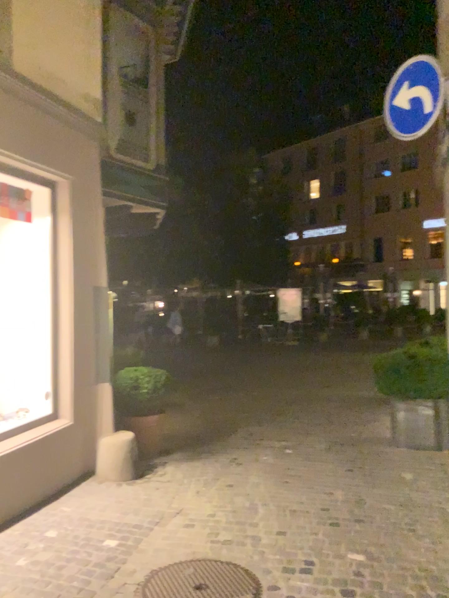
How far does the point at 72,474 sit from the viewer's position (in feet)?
14.9

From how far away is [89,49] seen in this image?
15.5 ft

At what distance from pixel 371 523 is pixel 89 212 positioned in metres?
3.65

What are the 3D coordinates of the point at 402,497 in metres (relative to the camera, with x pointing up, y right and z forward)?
(-1.72, 1.50, 4.13)

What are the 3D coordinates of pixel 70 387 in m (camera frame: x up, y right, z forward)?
(-0.90, -1.45, 4.66)

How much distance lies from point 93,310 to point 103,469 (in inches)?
60.2

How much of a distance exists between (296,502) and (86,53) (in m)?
4.50

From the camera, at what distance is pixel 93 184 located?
15.7 feet

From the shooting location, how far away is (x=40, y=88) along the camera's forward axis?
4.02m

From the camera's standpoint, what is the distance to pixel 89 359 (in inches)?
191

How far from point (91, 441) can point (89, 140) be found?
293 centimetres

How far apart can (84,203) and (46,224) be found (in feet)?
1.32

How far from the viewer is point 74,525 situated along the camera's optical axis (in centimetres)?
371

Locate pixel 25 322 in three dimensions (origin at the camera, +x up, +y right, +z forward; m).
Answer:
(-0.29, -1.90, 4.73)

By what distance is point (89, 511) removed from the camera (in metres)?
3.97

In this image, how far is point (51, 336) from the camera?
4.70 meters

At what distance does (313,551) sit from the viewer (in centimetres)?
327

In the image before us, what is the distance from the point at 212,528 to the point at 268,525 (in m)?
0.42
